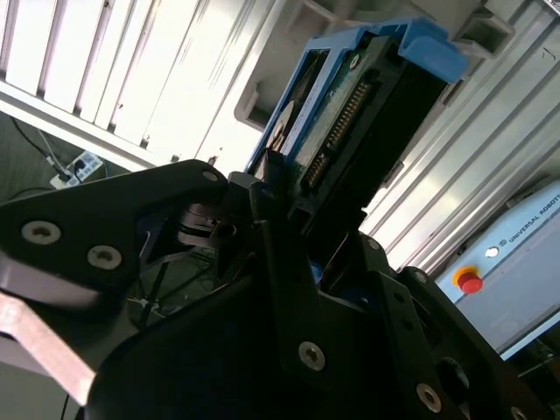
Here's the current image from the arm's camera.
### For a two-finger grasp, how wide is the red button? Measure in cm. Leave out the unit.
3.1

